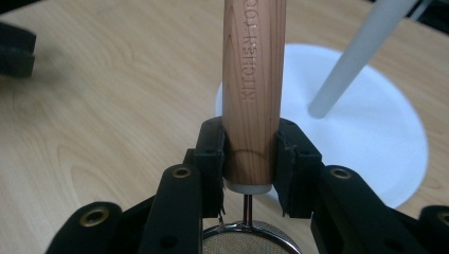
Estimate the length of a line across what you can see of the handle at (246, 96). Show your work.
True size ~ 2.2 cm
Endpoints: (224, 96), (280, 97)
Size in the image = sqrt((280 - 224)**2 + (97 - 96)**2) = 56 px
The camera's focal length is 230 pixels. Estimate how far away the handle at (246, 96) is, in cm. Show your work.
Distance from the camera = focal length * true size / size in the image = 230 * 2.2 / 56 = 9.0 cm
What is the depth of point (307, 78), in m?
0.26
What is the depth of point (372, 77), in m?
0.27
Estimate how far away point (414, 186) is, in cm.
19.5
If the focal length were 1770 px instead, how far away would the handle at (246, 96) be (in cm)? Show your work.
Distance from the camera = focal length * true size / size in the image = 1770 * 2.2 / 56 = 69.5 cm
